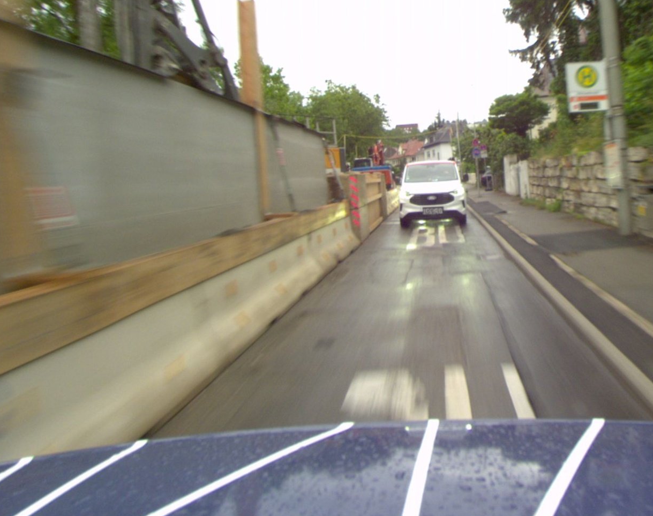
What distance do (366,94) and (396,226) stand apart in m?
60.7

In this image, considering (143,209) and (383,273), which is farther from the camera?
(383,273)

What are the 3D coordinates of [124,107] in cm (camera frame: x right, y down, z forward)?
(-158, -124, 426)

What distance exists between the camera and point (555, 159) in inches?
623

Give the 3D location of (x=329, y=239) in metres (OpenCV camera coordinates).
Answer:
(0.13, -0.35, 9.11)

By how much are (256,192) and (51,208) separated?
11.6 ft

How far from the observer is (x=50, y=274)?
357 cm

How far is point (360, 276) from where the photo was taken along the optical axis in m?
8.46

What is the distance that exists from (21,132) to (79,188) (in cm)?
57

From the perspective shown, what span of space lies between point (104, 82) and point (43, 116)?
0.68 metres

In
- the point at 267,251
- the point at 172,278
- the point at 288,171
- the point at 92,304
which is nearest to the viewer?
the point at 92,304

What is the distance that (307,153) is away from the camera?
375 inches

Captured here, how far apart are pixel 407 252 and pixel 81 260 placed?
7350 mm

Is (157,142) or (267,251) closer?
(157,142)

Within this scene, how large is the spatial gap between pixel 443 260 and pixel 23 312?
696cm

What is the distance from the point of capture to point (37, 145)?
348 centimetres

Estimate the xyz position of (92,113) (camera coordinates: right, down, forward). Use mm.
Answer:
(-1661, -1087, 3930)

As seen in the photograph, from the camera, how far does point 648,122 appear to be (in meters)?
9.08

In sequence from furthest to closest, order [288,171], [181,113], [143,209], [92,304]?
[288,171]
[181,113]
[143,209]
[92,304]

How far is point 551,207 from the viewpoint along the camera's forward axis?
14.7 meters

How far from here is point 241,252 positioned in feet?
17.4

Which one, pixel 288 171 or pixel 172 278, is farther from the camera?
pixel 288 171

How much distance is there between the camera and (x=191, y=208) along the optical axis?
5305 millimetres
